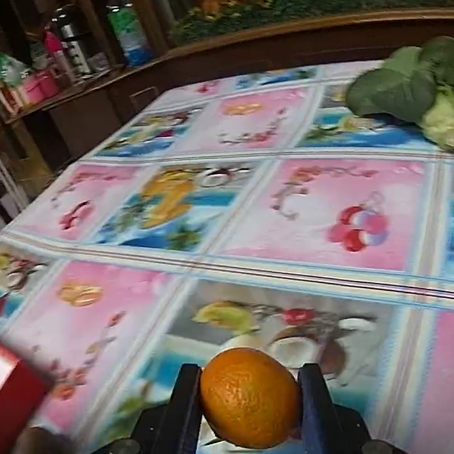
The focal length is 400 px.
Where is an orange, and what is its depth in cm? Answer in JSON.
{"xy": [250, 397], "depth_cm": 10.0}
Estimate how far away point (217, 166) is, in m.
0.36
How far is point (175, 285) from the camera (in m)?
0.25
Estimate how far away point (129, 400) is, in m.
0.20
